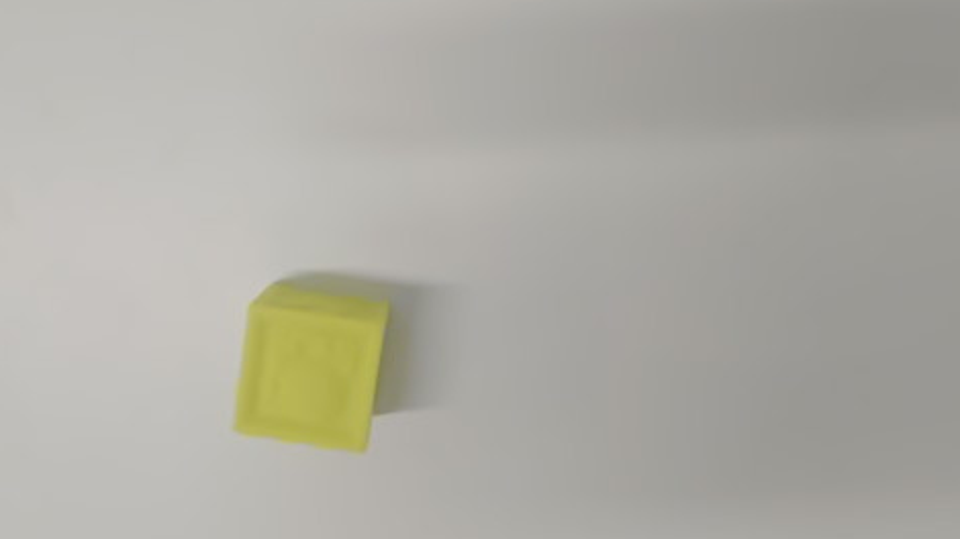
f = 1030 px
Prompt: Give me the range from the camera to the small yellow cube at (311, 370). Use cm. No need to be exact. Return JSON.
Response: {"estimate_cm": 41}

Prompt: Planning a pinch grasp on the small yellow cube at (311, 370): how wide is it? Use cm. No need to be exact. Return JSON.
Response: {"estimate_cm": 5}

